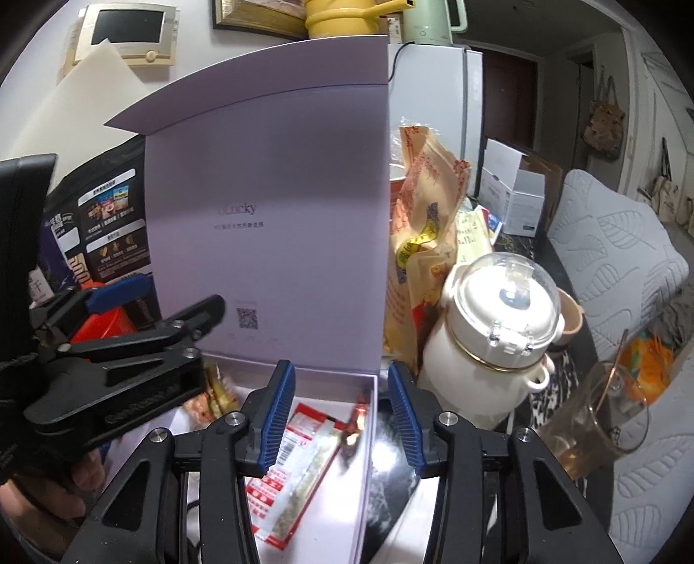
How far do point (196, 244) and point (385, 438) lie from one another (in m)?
0.24

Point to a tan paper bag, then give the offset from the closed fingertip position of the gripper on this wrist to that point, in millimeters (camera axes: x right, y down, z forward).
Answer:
(425, 226), offset (54, -82, 37)

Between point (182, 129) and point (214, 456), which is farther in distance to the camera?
point (182, 129)

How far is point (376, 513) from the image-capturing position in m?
0.17

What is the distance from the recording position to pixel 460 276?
0.555 ft

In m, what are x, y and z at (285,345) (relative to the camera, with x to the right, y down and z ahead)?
(-0.047, 0.042, 0.218)

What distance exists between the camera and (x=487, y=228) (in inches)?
16.44

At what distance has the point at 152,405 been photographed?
7.8 centimetres

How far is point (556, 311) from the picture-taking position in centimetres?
13.2

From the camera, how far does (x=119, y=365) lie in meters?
0.07

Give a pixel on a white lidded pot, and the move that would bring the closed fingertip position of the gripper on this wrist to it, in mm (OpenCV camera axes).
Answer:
(499,330), offset (85, -18, -2)

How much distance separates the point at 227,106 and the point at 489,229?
489 millimetres

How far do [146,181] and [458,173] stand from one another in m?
0.26

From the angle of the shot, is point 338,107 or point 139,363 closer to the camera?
point 139,363

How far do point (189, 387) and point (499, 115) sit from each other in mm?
3794

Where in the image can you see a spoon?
(611, 374)

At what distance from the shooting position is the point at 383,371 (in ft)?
0.73

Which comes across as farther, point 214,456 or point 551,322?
point 551,322

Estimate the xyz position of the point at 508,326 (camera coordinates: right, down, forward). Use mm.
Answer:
(92, 17, 127)

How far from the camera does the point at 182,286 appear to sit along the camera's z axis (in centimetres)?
21.5
